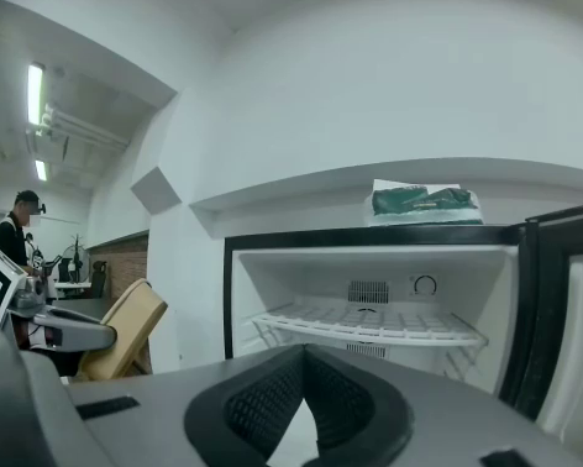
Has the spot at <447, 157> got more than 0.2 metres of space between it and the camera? yes
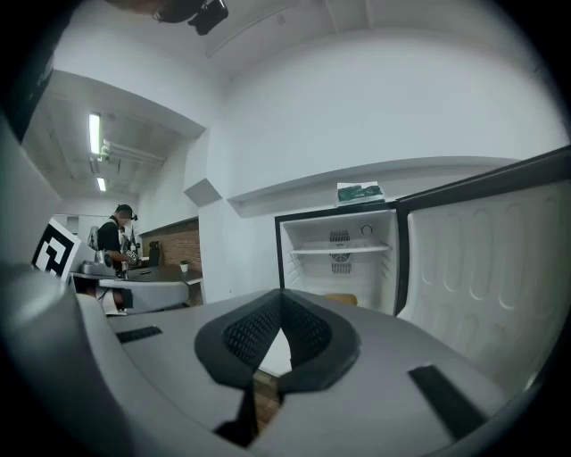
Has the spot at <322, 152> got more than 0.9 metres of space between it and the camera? no
